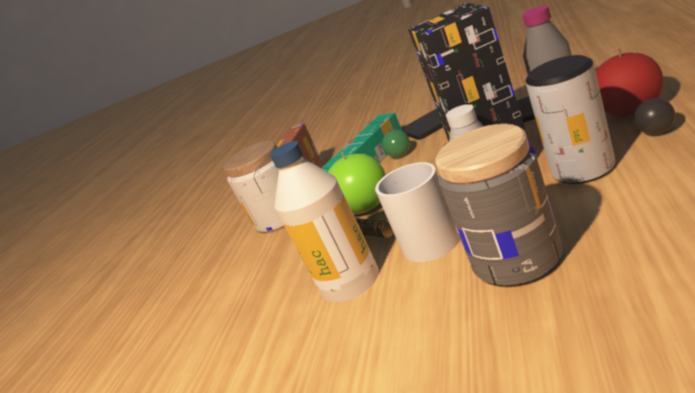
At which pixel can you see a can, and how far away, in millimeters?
(571,119), 546 millimeters

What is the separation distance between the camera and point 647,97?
0.630 metres

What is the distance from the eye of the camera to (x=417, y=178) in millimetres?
596

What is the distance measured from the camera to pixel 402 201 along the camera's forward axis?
0.542 meters

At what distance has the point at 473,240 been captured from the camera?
1.560 ft

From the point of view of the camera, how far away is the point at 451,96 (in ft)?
2.023

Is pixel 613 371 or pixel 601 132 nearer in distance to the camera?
pixel 613 371

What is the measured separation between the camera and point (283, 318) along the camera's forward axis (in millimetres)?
588

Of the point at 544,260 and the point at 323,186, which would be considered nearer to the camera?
the point at 544,260

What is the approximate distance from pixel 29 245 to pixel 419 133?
3.190ft

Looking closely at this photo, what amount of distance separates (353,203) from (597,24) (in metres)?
0.641

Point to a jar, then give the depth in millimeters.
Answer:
(256, 184), 754 millimeters

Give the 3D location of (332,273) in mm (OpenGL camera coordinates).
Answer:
(-15, -78, -556)

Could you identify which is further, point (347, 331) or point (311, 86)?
point (311, 86)

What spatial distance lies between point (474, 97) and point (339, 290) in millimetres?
264

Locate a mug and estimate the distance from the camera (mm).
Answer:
(418, 212), 547 mm

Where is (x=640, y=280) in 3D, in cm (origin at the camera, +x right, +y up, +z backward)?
(23.1, -6.6, -43.3)

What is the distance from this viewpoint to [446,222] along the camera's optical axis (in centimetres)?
56.3

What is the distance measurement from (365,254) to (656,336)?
0.274 m

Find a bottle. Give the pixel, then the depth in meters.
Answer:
[322,226], 0.533 meters

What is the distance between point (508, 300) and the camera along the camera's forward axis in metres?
0.474
